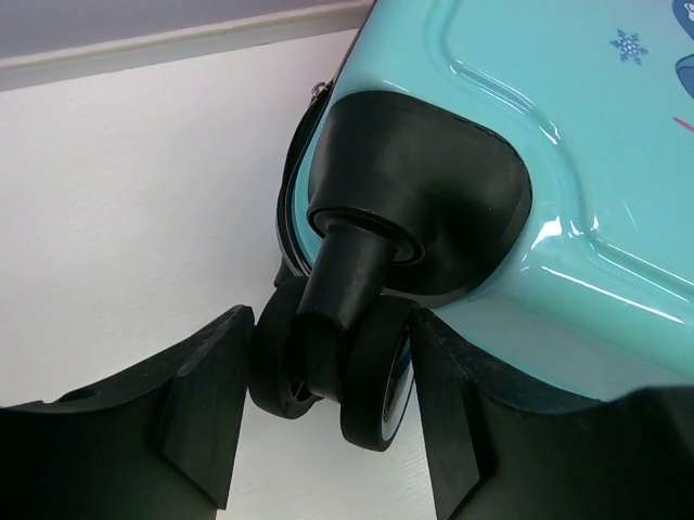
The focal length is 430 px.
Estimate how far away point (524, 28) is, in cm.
14.8
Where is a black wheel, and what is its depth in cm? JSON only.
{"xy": [380, 376], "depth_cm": 12.9}
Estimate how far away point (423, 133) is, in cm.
13.3
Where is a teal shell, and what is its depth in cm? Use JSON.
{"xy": [587, 308], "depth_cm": 13.4}
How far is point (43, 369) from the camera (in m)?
0.294
